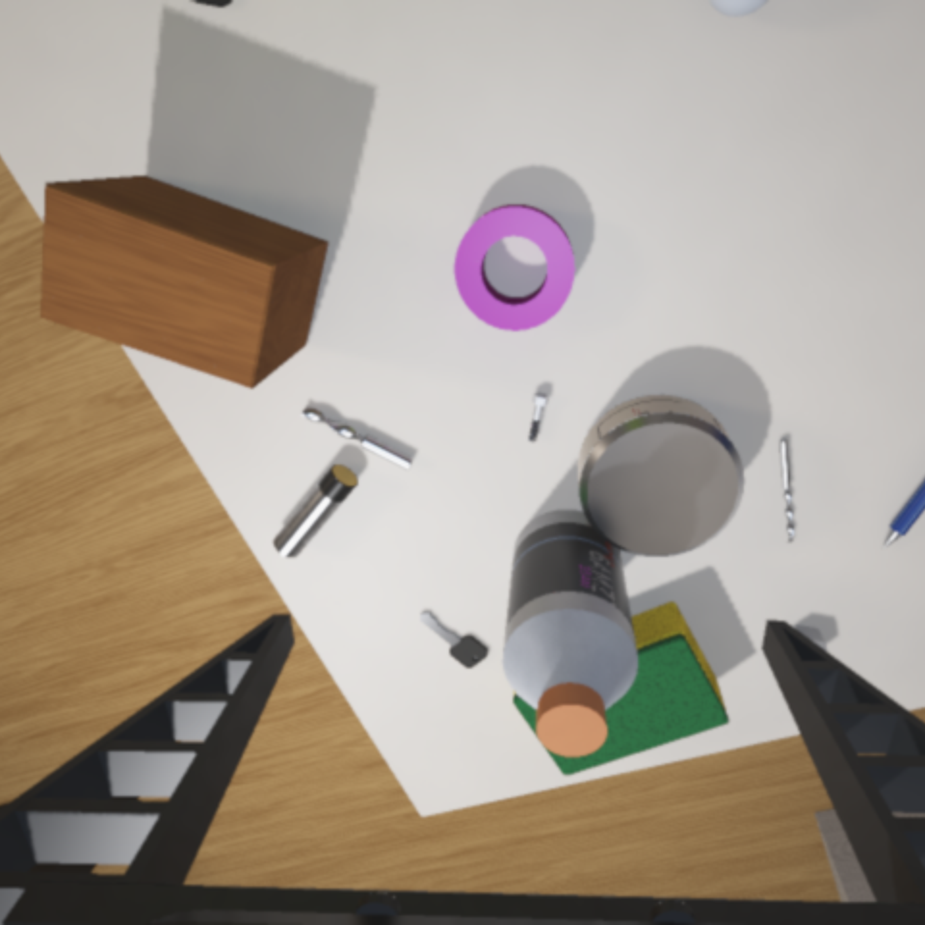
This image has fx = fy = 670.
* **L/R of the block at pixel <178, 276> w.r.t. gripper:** left
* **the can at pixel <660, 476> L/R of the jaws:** right
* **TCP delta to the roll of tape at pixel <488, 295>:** 1.9 centimetres to the left / 3.4 centimetres up / 21.4 centimetres forward
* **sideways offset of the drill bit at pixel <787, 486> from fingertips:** 14.6 centimetres to the right
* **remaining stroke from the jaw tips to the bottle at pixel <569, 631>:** 13.3 centimetres
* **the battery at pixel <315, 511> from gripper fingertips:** 26.8 centimetres
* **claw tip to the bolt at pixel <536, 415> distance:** 23.0 centimetres
